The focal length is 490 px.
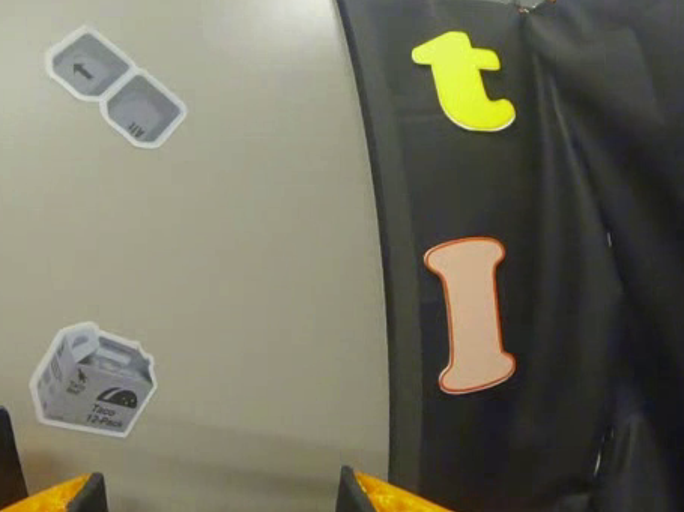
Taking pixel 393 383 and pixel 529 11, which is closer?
pixel 393 383

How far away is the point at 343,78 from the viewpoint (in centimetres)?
26.1

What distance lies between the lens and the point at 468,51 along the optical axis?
0.974 m

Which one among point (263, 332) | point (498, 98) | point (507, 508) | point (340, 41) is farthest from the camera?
point (498, 98)

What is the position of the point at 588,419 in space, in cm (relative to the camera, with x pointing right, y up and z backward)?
(52.6, -35.5, -83.7)

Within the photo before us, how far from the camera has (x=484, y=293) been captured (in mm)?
862

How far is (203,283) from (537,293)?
2.719 feet

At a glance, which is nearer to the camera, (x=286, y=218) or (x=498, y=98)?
(x=286, y=218)

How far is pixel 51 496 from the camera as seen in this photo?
0.107 m

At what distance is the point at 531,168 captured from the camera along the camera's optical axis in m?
0.943

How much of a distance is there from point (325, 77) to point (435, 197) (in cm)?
63.0

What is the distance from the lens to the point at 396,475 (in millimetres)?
240

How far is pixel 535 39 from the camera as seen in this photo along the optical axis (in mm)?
999

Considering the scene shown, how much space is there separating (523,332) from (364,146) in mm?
744

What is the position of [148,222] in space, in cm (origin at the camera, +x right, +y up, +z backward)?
(-9.0, 1.8, -21.1)

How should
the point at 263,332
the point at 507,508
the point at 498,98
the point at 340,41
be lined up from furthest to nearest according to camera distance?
the point at 498,98, the point at 507,508, the point at 340,41, the point at 263,332

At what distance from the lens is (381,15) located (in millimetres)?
972

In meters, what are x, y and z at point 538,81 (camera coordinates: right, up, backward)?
(0.488, 0.457, -1.001)

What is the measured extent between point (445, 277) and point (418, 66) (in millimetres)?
496

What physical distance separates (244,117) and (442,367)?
2.269 feet

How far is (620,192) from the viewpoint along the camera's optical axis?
2.732ft

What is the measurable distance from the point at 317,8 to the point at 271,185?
0.464 feet

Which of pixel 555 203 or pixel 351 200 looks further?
pixel 555 203
